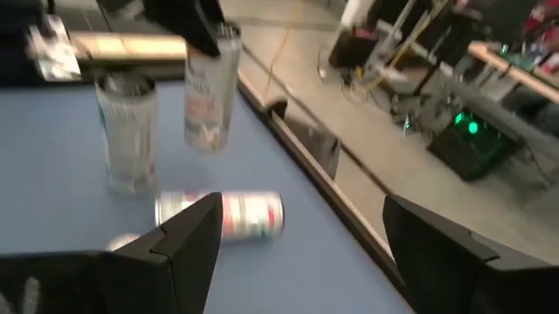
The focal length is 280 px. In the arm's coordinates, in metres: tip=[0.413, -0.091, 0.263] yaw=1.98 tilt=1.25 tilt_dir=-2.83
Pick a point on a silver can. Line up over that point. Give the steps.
Silver can: pixel (127, 94)
Going straight down, the gripper lands: below the picture
Offset right in the picture ~ -0.145 m
Offset up in the picture ~ 0.182 m
Picture right, in the arm's axes = (cos(yaw), sin(yaw)) = (cos(1.98), sin(1.98)) = (-0.398, 0.917)
Picture up, in the arm's axes = (-sin(yaw), cos(yaw)) = (-0.917, -0.398)
Move = offset right * picture right + offset up * picture up = -0.145 * (-0.398, 0.917) + 0.182 * (-0.917, -0.398) = (-0.109, -0.205) m
Target = tip + move = (0.413, -0.091) + (-0.109, -0.205) = (0.304, -0.296) m
Length of the move = sqrt((-0.109)**2 + (-0.205)**2) = 0.232 m
Already lined up (within 0.02 m)? 0.232 >= 0.02, so no
